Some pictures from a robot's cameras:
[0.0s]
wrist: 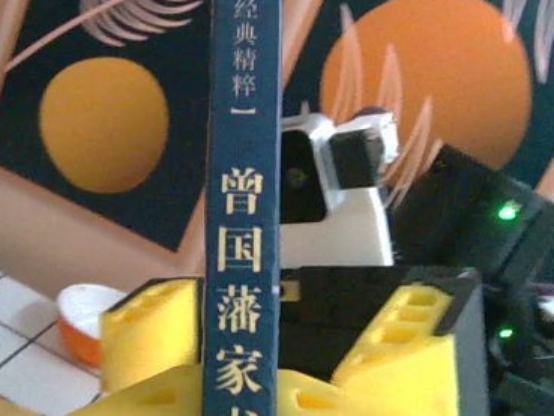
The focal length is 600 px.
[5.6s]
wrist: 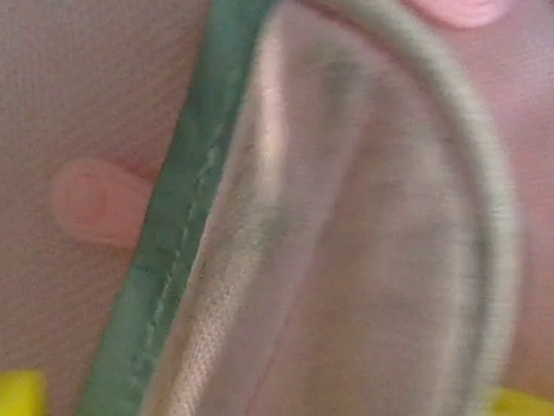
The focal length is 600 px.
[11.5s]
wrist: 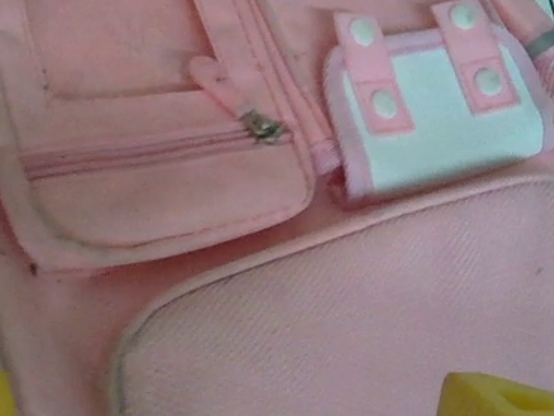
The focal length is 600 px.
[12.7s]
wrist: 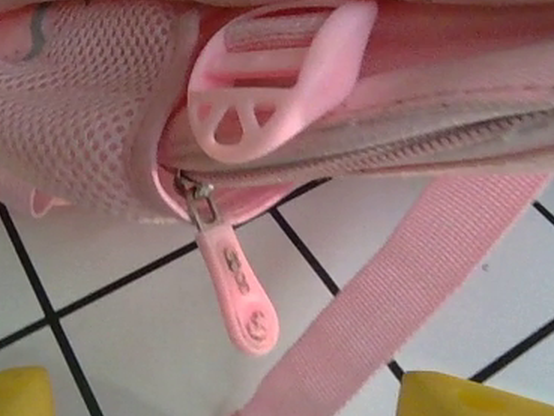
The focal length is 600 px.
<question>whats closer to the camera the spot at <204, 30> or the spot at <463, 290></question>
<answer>That would be the spot at <204, 30>.</answer>
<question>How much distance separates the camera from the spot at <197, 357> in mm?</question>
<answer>Close to 216 mm.</answer>
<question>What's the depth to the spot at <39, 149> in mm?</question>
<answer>I'd estimate 140 mm.</answer>
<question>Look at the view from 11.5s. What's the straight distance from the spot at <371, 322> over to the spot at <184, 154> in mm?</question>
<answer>Estimated: 88 mm.</answer>
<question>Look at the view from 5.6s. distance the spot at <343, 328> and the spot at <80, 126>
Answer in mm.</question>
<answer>Best guess: 53 mm.</answer>
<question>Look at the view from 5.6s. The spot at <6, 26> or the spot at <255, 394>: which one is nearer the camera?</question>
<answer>The spot at <255, 394> is nearer the lens.</answer>
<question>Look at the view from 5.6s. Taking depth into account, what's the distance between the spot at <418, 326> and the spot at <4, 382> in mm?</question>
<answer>It comes to 57 mm.</answer>
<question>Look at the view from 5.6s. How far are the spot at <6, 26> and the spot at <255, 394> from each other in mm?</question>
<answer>Around 75 mm, point to point.</answer>
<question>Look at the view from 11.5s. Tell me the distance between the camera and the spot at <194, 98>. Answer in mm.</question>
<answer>221 mm from the camera.</answer>
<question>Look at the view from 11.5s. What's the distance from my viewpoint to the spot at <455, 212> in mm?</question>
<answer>Roughly 229 mm from the viewpoint.</answer>
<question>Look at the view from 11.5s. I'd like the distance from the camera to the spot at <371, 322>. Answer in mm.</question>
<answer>It's about 210 mm away.</answer>
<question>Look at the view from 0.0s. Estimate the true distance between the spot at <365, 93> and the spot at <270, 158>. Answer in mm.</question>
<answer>roughly 643 mm</answer>
